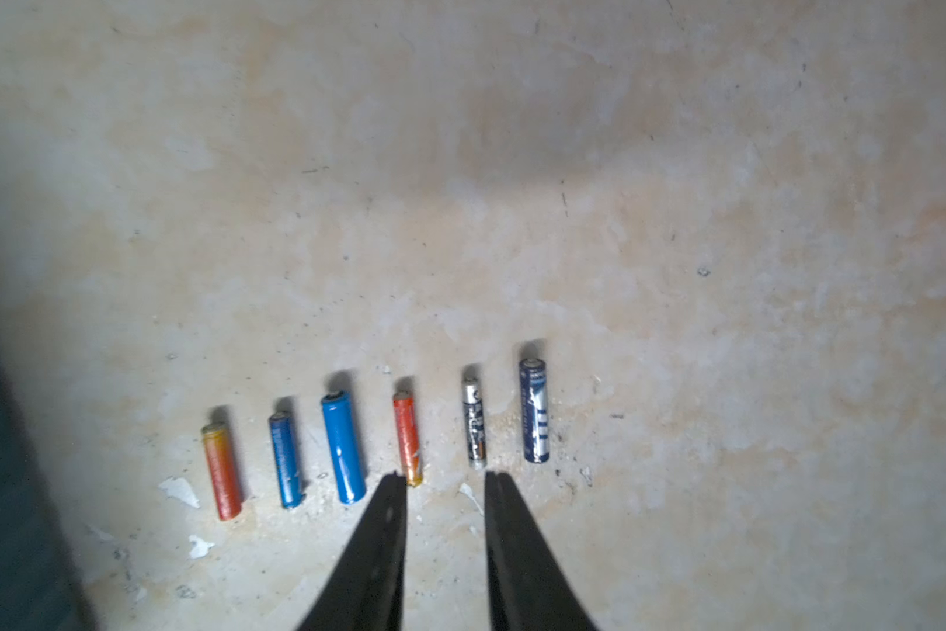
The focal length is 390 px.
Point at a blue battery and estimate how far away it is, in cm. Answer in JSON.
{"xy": [337, 403], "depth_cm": 18.6}
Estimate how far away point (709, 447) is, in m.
0.22
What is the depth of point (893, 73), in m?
0.21
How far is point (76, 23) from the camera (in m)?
0.17
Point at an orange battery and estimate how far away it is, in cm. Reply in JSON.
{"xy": [216, 434], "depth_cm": 18.4}
